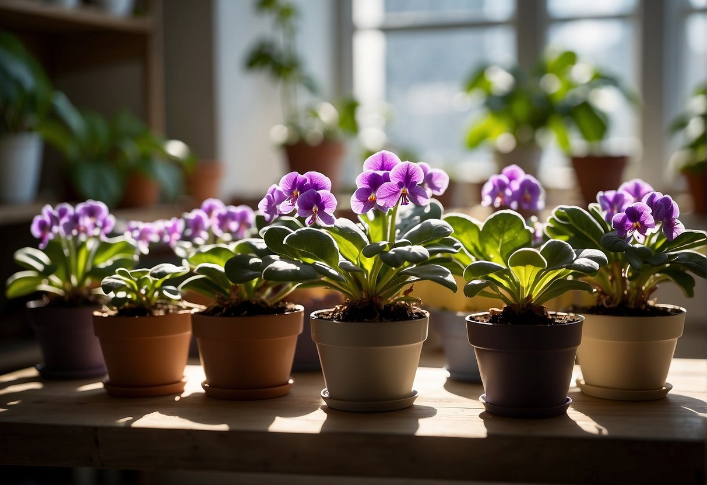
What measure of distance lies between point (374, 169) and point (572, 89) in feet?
7.16

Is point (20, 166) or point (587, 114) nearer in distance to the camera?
point (20, 166)

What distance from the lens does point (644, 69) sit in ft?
10.6

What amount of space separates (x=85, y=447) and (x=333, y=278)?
1.27 ft

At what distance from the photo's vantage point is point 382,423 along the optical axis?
3.17 ft

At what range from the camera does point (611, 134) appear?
3.36 meters

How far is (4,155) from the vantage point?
208 centimetres

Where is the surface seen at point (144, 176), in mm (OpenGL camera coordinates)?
(-687, 218, -2498)

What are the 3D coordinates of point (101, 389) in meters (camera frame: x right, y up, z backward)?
(-0.40, -0.23, -1.19)

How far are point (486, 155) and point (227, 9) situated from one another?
1.37m

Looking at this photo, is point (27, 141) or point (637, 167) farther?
point (637, 167)

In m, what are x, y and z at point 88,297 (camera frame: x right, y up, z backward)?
(-0.46, -0.10, -1.31)

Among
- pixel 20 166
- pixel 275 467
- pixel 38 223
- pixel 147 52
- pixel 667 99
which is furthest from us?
pixel 667 99

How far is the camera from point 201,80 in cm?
281

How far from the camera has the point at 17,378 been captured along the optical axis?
130 centimetres

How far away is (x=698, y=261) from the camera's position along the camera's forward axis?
104 centimetres

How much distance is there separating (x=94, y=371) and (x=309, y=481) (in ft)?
3.76

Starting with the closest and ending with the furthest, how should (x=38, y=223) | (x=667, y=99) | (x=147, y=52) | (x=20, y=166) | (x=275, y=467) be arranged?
1. (x=275, y=467)
2. (x=38, y=223)
3. (x=20, y=166)
4. (x=147, y=52)
5. (x=667, y=99)

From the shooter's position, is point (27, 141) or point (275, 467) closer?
point (275, 467)

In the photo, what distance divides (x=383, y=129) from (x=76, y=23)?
1.52m

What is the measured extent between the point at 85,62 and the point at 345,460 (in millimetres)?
2306

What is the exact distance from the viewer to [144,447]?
96cm

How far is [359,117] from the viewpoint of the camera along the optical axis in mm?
3225
